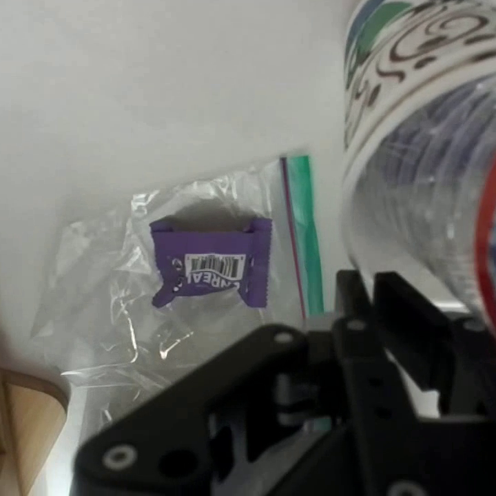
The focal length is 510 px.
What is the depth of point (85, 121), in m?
0.230
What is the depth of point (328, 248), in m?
0.288
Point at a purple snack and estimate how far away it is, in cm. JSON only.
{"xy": [209, 262], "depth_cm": 25.4}
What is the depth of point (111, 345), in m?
0.285
